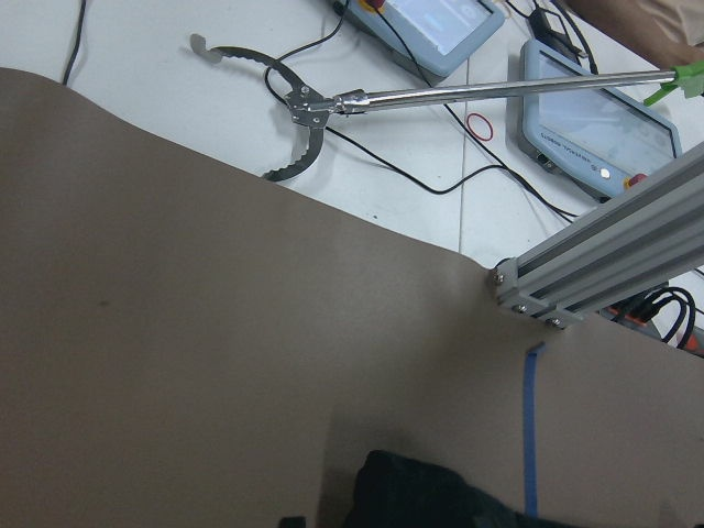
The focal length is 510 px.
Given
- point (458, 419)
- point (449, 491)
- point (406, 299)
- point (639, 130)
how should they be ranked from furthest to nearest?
point (639, 130), point (406, 299), point (458, 419), point (449, 491)

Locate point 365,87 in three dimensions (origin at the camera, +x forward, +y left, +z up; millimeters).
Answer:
(586, -15, 206)

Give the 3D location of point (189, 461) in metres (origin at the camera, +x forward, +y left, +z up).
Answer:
(0.253, 0.080, -0.096)

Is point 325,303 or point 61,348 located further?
point 325,303

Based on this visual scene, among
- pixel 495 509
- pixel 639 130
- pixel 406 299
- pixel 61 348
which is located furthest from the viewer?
pixel 639 130

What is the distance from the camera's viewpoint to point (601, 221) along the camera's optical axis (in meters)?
0.310

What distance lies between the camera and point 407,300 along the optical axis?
35.0 centimetres

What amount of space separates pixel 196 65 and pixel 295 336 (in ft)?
1.060

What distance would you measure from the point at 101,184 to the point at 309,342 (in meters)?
0.150

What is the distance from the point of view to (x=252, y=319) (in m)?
0.297

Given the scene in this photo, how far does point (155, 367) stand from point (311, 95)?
0.338m

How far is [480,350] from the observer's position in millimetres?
359

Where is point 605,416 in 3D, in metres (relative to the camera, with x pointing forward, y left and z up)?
(0.385, -0.190, -0.112)

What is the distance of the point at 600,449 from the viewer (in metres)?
0.369

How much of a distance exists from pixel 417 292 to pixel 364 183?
199 millimetres

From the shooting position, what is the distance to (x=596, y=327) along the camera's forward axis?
0.420 metres

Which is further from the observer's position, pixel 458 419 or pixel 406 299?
pixel 406 299

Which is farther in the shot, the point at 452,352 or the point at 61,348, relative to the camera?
the point at 452,352

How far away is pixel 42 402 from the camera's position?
23.7 centimetres

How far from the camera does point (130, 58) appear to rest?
1.521 ft

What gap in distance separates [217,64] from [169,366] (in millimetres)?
348

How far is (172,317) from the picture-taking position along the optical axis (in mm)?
279
